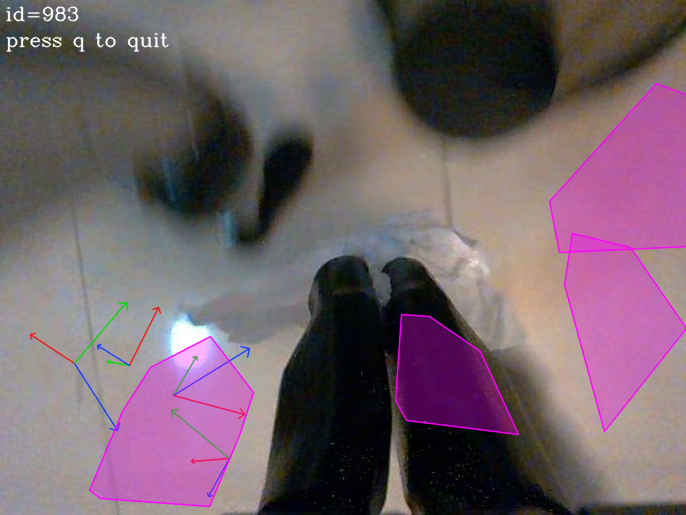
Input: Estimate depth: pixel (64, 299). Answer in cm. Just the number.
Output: 70.3
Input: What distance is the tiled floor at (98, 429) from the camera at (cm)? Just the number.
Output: 70.8
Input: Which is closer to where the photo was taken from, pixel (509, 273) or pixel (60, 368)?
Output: pixel (509, 273)
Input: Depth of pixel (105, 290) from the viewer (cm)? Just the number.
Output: 69.0
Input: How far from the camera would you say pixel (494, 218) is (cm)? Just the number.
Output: 60.5
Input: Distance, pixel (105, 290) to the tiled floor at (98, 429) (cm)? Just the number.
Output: 23.5
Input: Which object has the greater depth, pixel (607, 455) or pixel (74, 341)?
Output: pixel (74, 341)
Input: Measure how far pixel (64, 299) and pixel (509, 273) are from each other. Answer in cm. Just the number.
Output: 70.2
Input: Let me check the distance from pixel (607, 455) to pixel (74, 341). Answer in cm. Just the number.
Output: 83.1
